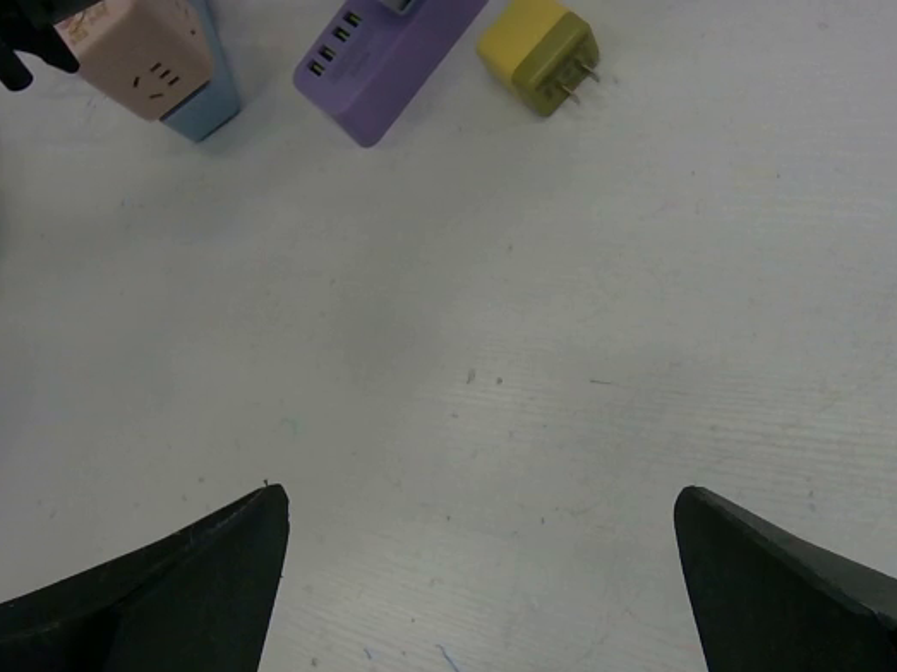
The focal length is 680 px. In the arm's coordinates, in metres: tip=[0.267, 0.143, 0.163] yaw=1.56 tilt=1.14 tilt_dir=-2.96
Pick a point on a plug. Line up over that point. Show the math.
Plug: pixel (539, 50)
Going straight down, the gripper lands at: (624, 538)
Offset right in the picture ≈ -0.020 m
Offset up in the picture ≈ 0.218 m
Picture right, in the arm's axes = (cos(yaw), sin(yaw)) = (cos(1.56), sin(1.56)) = (0.011, 1.000)
Picture up, in the arm's axes = (-sin(yaw), cos(yaw)) = (-1.000, 0.011)
Move = offset right × picture right + offset up × picture up = -0.020 × (0.011, 1.000) + 0.218 × (-1.000, 0.011) = (-0.218, -0.018) m
Target = tip + move = (0.267, 0.143) + (-0.218, -0.018) = (0.049, 0.125) m
Distance to move = √((-0.218)² + (-0.018)²) = 0.219 m
Lined up already (within 0.02 m)? 0.219 ≥ 0.02, so no
